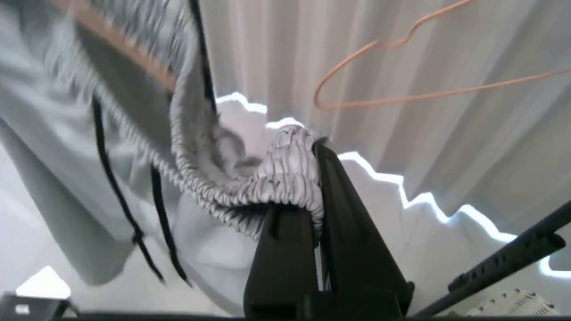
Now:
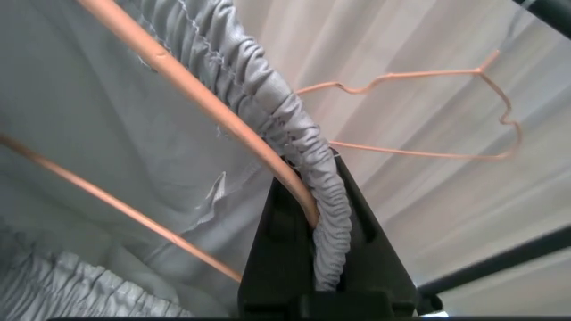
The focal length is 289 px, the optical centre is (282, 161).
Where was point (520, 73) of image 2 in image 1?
out of view
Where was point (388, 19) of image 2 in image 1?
out of view
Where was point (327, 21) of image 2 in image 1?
out of view
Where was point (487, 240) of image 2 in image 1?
out of view
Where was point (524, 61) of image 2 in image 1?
out of view
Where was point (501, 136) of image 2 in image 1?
out of view
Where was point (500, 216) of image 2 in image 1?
out of view
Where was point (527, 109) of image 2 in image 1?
out of view
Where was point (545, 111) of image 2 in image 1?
out of view
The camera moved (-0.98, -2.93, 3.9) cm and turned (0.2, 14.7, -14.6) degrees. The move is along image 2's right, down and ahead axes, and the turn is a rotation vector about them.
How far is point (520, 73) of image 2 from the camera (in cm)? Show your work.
In image 1: out of view, so can't triangulate
Depth ≈ 74.5 cm
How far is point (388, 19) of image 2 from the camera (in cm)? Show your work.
In image 1: out of view, so can't triangulate
Depth ≈ 88.3 cm
